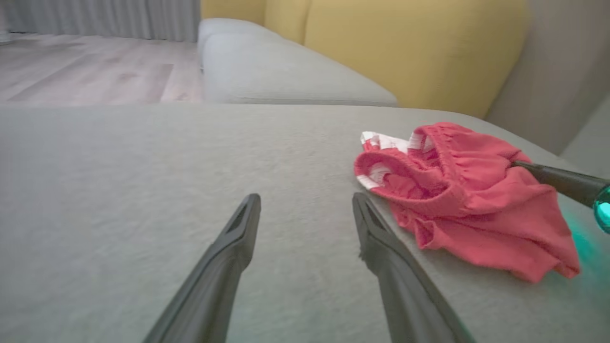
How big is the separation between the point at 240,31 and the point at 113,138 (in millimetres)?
1392

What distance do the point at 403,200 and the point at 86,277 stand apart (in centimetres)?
21.5

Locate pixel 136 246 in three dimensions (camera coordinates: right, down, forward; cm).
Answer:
(-10.7, 4.0, 14.4)

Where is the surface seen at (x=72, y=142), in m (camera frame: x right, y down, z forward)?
(-0.231, -0.040, 0.220)

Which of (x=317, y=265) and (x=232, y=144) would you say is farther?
(x=232, y=144)

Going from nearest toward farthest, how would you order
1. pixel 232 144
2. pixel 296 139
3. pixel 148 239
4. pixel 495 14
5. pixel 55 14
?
pixel 148 239
pixel 232 144
pixel 296 139
pixel 495 14
pixel 55 14

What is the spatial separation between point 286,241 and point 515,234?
0.587 feet

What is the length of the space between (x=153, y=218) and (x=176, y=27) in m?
3.659

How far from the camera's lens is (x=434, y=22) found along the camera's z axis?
65.4 cm

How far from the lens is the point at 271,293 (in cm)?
13.8

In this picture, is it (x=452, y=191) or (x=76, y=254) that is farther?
(x=452, y=191)

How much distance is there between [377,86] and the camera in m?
0.768

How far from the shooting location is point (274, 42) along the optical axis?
1.088m

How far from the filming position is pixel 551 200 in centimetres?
18.4

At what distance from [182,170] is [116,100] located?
1415 millimetres

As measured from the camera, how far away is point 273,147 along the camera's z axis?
0.255 m

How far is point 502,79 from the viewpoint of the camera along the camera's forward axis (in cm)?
72.4

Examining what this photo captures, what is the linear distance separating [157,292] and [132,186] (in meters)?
0.098

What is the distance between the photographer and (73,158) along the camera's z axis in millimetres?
200

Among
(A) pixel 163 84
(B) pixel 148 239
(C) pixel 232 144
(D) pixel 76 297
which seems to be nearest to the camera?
(D) pixel 76 297

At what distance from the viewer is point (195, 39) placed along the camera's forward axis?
2987mm

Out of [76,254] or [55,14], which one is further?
[55,14]

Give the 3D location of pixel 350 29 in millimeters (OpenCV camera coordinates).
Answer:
(199, -687, 1027)
